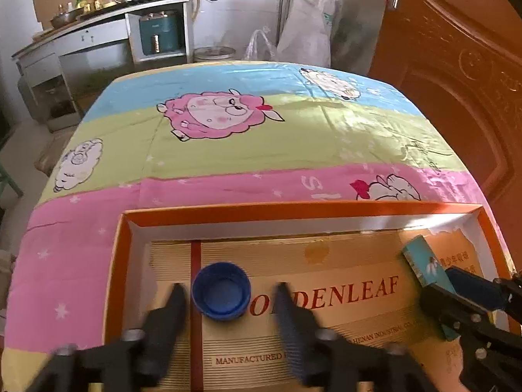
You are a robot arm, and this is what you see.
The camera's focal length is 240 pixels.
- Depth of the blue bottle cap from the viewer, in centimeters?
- Approximately 12.1 cm.
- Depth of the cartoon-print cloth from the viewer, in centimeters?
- Approximately 21.1 cm.
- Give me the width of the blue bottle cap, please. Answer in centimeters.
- Approximately 3.0 cm.
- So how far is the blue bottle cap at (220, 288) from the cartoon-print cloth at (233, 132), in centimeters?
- Approximately 15.1 cm.
